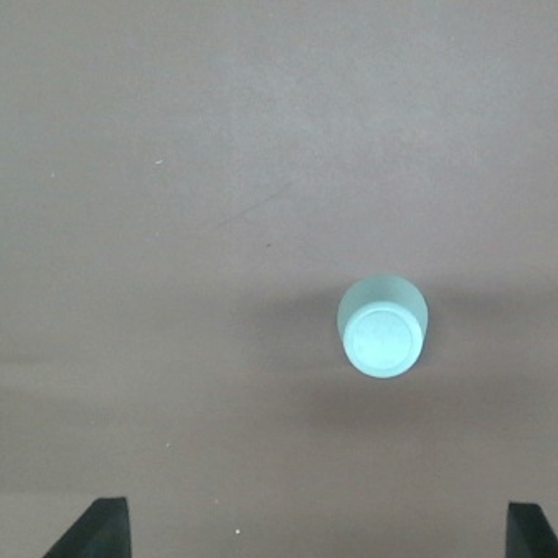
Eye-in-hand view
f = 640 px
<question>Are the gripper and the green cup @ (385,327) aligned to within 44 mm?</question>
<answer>yes</answer>
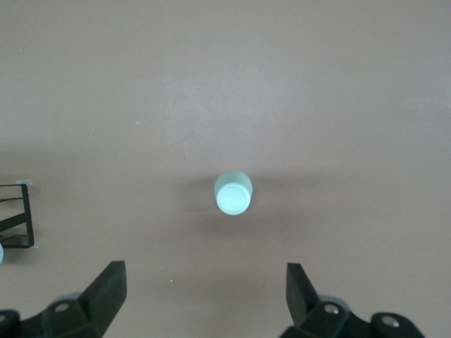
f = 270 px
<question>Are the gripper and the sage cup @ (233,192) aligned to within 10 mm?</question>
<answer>no</answer>
